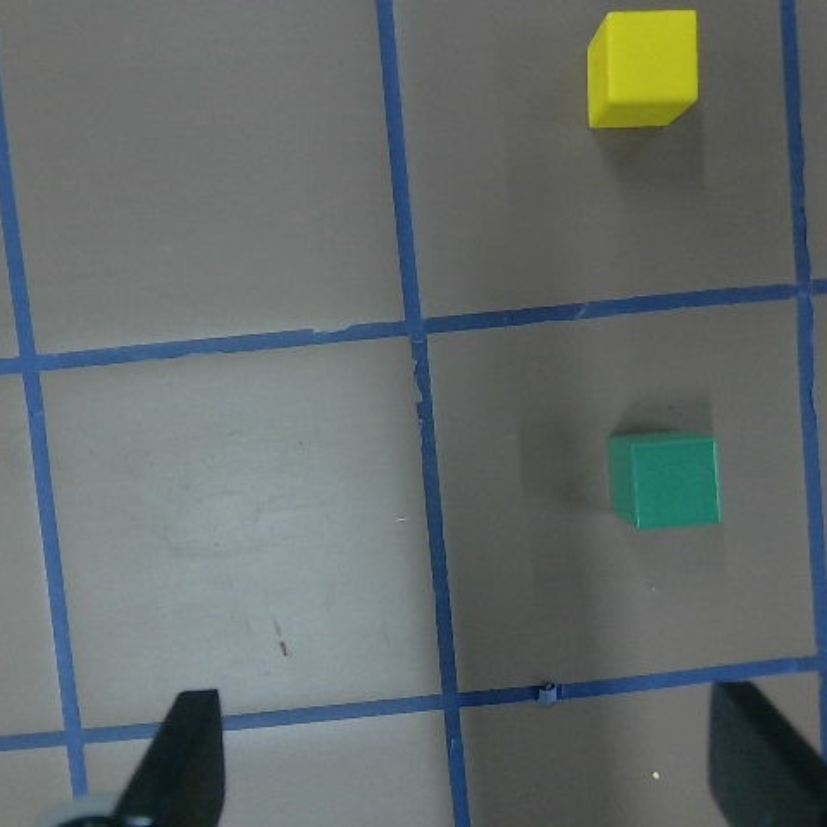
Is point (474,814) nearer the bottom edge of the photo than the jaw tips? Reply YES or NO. YES.
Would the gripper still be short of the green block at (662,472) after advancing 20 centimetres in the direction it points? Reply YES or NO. YES
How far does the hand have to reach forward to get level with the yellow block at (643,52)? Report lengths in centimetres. 30.0 centimetres more.
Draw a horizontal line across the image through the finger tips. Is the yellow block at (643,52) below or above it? The yellow block at (643,52) appears above the finger tips in the image.
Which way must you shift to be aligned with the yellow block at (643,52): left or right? Right, I think.
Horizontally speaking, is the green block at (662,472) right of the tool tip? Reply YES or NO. YES
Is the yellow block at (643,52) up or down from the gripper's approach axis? Move the gripper up.
